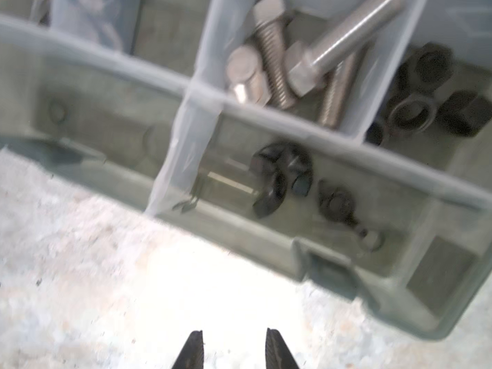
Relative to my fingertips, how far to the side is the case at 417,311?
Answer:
10.0 centimeters to the right.
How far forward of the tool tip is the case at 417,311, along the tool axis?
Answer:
2.6 centimeters.
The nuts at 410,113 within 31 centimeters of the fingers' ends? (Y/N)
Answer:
Y.
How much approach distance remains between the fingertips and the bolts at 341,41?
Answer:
6.5 centimeters.
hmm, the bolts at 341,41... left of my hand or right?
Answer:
Right.
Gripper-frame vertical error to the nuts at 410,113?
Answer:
7.5 centimeters up.
